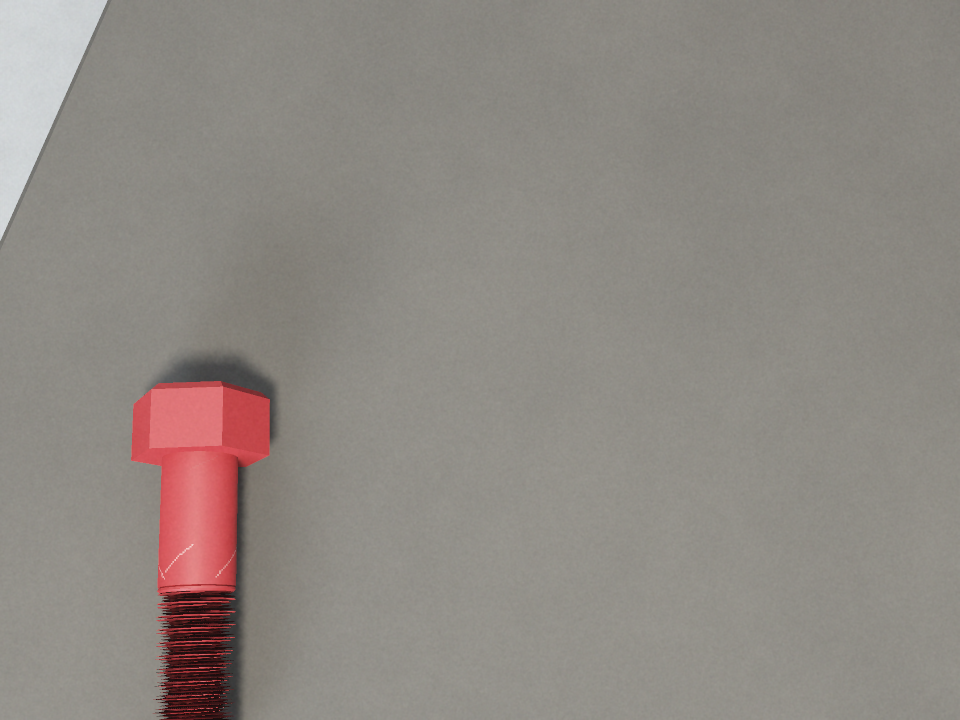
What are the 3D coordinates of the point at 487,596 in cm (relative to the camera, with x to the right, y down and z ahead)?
(0.2, 5.1, 24.4)

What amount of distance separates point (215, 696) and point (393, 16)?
0.535 ft

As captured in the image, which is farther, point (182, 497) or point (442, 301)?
point (442, 301)

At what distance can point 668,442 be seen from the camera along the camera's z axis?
0.828 ft

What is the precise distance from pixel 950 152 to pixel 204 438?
0.184 metres

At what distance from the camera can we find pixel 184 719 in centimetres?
21.8

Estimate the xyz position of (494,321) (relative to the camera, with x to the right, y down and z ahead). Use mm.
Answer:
(3, -9, 260)

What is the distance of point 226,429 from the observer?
229mm

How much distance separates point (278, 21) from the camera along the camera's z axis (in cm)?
27.9

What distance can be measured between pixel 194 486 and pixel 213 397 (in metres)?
0.018

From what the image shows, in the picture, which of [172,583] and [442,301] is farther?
[442,301]

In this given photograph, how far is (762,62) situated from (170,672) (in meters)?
0.193

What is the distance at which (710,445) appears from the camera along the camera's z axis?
252mm

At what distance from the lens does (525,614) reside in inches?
9.56

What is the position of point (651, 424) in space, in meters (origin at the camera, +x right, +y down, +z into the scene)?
(0.038, 0.014, 0.254)

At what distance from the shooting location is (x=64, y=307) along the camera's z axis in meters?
0.260

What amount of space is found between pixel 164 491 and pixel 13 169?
0.636 m

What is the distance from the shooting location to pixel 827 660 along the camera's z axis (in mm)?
241

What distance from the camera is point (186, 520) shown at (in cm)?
22.7

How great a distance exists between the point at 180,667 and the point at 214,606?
0.043 ft
